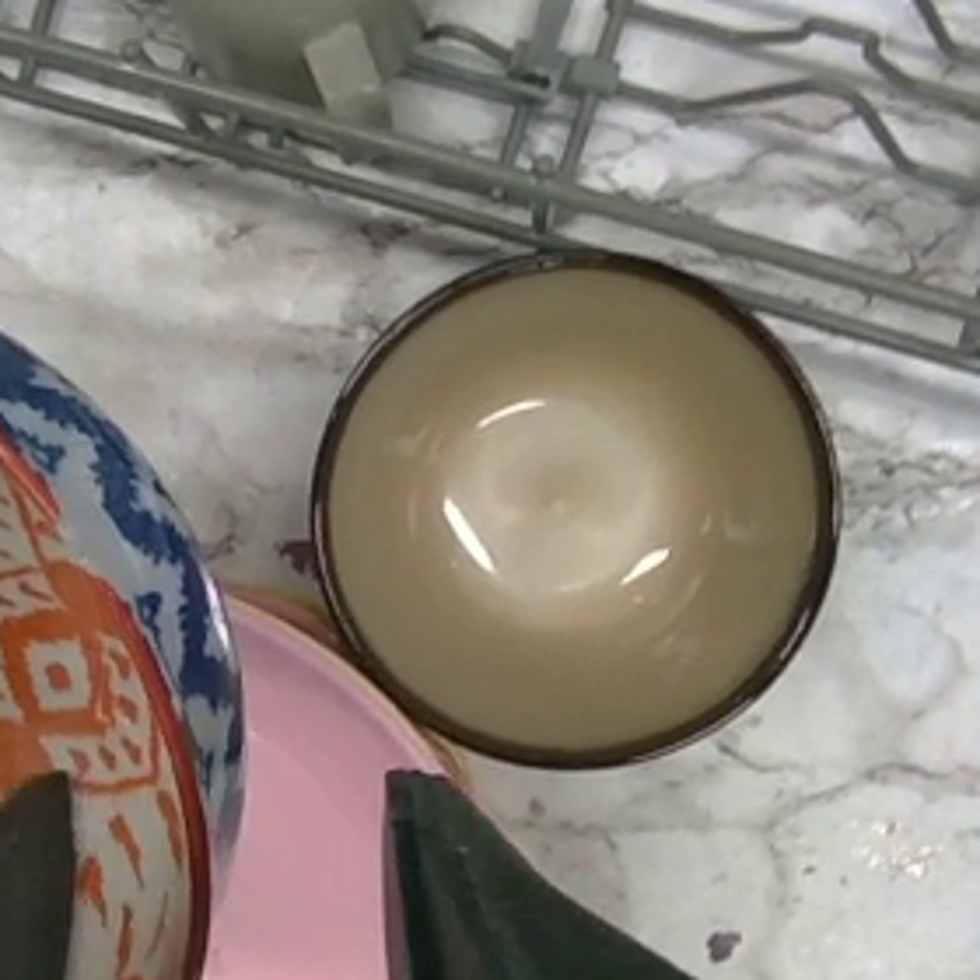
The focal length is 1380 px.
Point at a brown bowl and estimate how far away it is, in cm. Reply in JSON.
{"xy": [575, 470], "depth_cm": 34.3}
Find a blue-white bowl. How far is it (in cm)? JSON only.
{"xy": [124, 523], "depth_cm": 13.5}
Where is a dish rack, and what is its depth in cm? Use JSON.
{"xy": [971, 61], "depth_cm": 32.4}
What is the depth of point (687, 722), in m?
0.299
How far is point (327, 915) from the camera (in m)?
0.327
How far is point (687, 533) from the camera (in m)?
0.333
